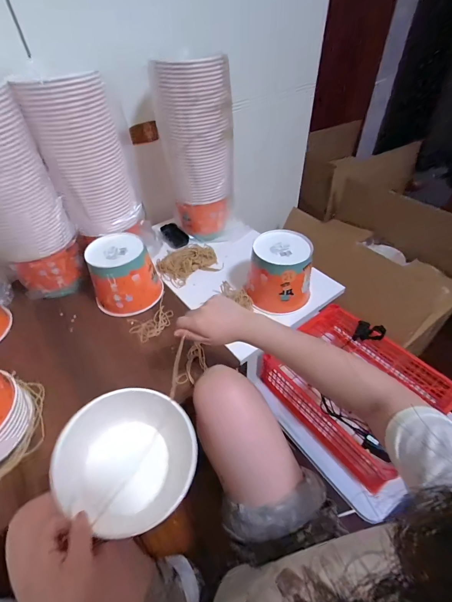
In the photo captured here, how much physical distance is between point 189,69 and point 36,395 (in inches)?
27.98

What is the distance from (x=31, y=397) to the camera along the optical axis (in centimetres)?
56.9

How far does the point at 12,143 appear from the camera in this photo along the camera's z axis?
1.842 feet

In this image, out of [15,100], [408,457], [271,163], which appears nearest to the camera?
[408,457]

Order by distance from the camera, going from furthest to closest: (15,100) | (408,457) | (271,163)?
(271,163) → (15,100) → (408,457)

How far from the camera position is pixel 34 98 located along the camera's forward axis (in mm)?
542

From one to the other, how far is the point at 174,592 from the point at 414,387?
3.029ft

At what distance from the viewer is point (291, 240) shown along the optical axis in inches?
27.09

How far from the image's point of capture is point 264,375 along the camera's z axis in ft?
3.393

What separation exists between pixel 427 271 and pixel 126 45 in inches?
44.67

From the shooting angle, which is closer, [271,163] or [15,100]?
[15,100]

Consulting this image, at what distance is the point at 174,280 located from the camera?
2.635 feet

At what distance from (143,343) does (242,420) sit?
11.36 inches

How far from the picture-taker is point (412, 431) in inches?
12.31

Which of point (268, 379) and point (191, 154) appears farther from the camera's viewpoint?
point (268, 379)

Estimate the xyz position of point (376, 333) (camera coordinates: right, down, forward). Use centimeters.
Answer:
(48.1, 10.5, 96.4)

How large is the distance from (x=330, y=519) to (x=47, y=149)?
84.4 centimetres

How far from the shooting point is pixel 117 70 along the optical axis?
0.720 metres

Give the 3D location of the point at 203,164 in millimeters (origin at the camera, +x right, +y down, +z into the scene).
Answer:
(-58, -345, 761)

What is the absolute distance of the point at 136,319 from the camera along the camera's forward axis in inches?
28.09

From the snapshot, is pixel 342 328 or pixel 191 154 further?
pixel 342 328

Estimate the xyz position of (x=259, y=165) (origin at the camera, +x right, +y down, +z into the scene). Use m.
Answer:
(0.172, -0.689, 1.530)

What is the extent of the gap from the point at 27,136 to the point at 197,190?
0.382 meters
